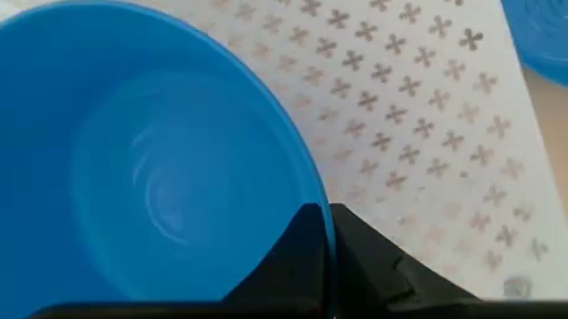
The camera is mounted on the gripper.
I'd like the distance from the camera to the surface at 492,168.
(A) 7.6 centimetres
(B) 4.1 centimetres
(C) 2.2 centimetres
(D) 14.4 centimetres
=> D
Quick one: depth of the surface at 63,205?
(A) 14.7 centimetres
(B) 9.4 centimetres
=> A
At what distance from the camera does the surface at 542,99 appear?
(A) 25.6 centimetres
(B) 46.1 centimetres
(C) 82.8 centimetres
(D) 148.8 centimetres
=> A
Estimate the real-world distance between the surface at 63,205 and the surface at 398,63.
(A) 13.4 centimetres
(B) 47.0 centimetres
(C) 25.0 centimetres
(D) 7.1 centimetres
=> A
Determine the distance from the surface at 79,251 to the surface at 250,260.
(A) 4.3 centimetres
(B) 14.2 centimetres
(C) 6.4 centimetres
(D) 9.5 centimetres
=> C
Camera distance of the surface at 79,251?
(A) 10.4 centimetres
(B) 14.9 centimetres
(C) 7.2 centimetres
=> B
How far is the surface at 250,260 from where the picture was taken?
(A) 6.8 centimetres
(B) 14.6 centimetres
=> B
Range to the surface at 330,148?
(A) 15.6 centimetres
(B) 7.9 centimetres
=> A
